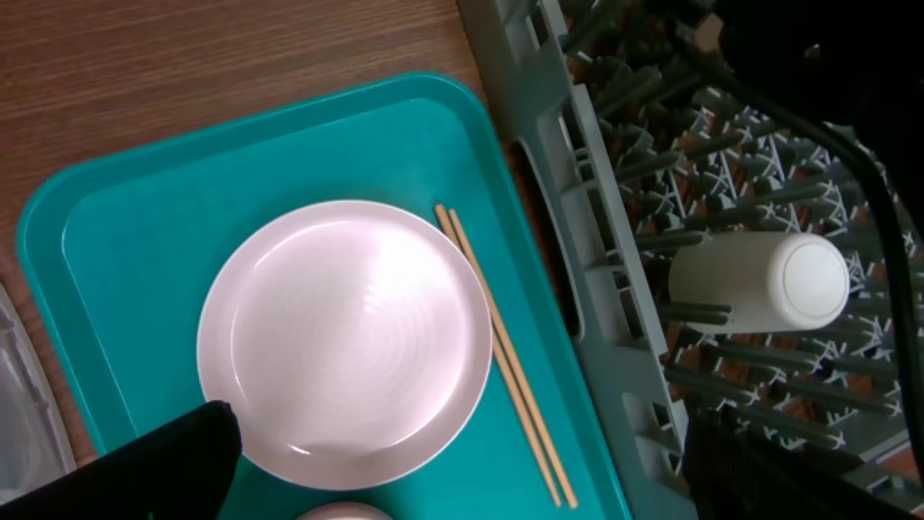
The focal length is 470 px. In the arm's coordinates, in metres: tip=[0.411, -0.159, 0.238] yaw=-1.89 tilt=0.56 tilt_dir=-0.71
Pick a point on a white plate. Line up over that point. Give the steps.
White plate: at (344, 348)
Where the gripper would land: (381, 330)
Error right in the image ≈ -0.024 m
Error up in the image ≈ -0.012 m
Image right, in the arm's axes = (cos(yaw), sin(yaw)) = (cos(-1.89), sin(-1.89)) = (-0.314, -0.949)
Image up, in the arm's axes = (-sin(yaw), cos(yaw)) = (0.949, -0.314)
Move = error right × image right + error up × image up = -0.024 × (-0.314, -0.949) + (-0.012) × (0.949, -0.314) = (-0.004, 0.027) m
New position = tip + move = (0.411, -0.159) + (-0.004, 0.027) = (0.407, -0.132) m
Distance to move = √((-0.004)² + 0.027²) = 0.027 m
Lined up to begin with (within 0.02 m)? 0.027 ≥ 0.02, so no
